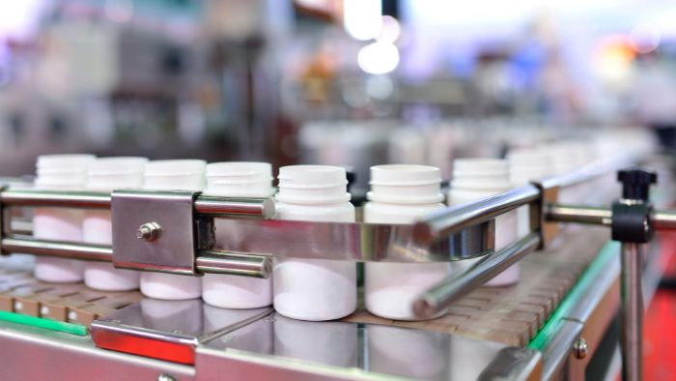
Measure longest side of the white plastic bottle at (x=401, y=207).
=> Roughly 0.088m.
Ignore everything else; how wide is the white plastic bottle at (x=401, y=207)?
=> Maybe 0.054m.
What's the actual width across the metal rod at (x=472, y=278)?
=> 0.010m or so.
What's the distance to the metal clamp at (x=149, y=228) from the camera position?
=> Estimated at 0.579m.
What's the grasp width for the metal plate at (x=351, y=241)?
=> Around 0.020m, I'd say.
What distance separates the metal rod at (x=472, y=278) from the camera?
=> It's roughly 0.513m from the lens.
